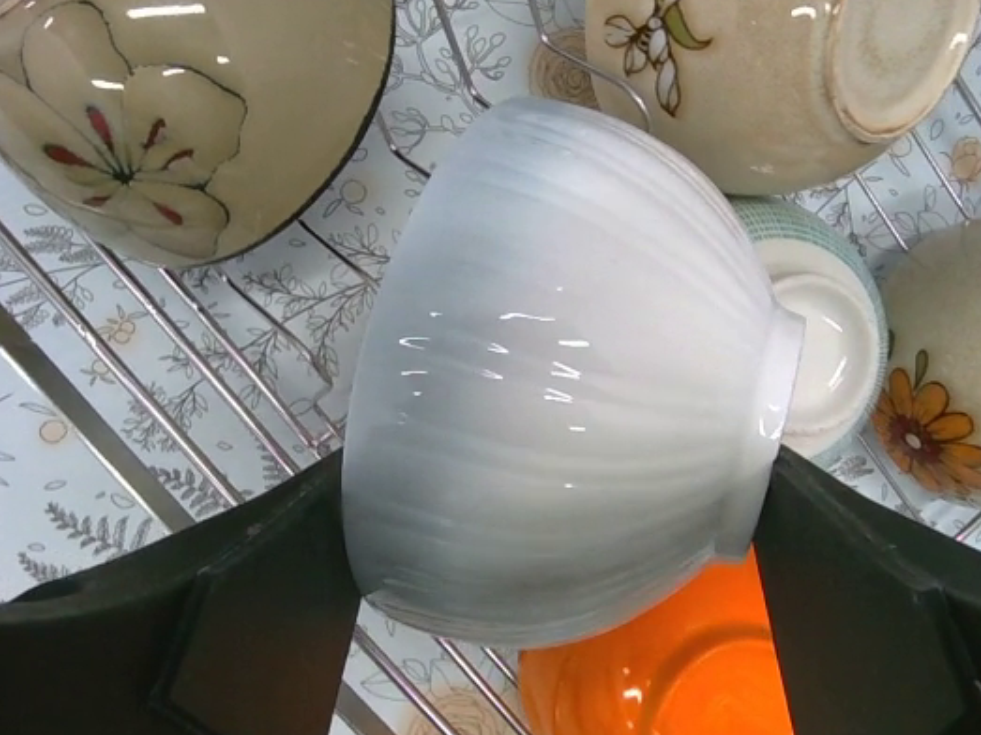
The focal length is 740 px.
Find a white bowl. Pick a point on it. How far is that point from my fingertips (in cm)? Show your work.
Where the fingertips would meet: at (564, 457), depth ≈ 14.9 cm
White bowl: at (580, 359), depth ≈ 11.2 cm
Forward = object depth − fingertip depth = 11.2 − 14.9 = -3.7 cm
Right of the fingertips ≈ 0.3 cm
Down from the fingertips ≈ -2.0 cm
Distance = √(forward² + right² + down²) = √((-3.7)² + 0.3² + (-2.0)²) = 4.2 cm
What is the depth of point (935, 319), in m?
0.255
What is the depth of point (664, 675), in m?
0.217
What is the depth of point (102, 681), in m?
0.061
